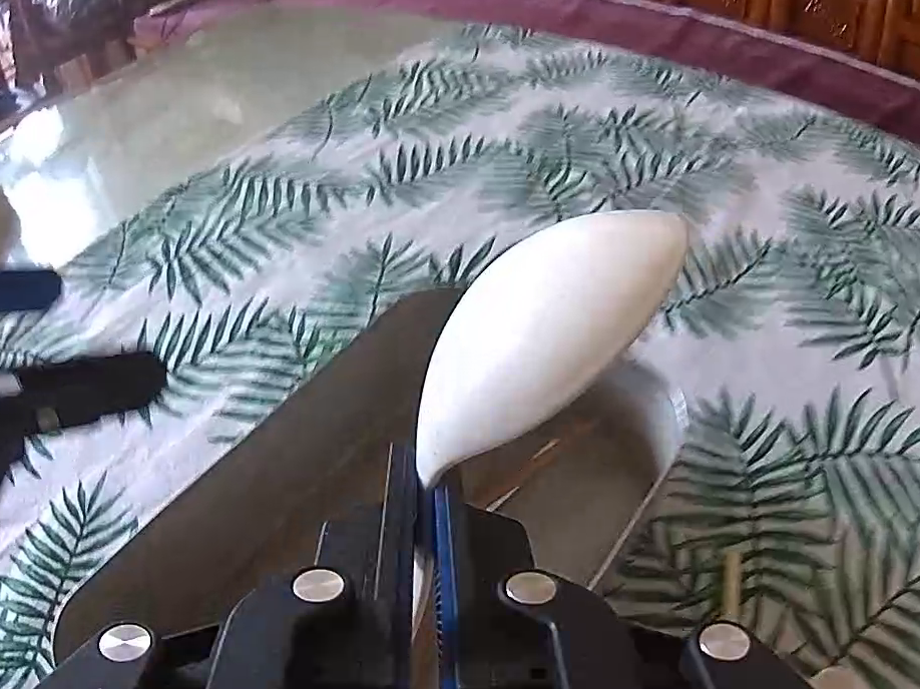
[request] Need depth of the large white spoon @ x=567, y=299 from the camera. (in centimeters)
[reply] About 10.7 cm
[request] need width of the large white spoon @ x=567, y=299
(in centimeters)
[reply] About 2.9 cm
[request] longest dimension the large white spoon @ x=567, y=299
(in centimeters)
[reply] About 6.3 cm
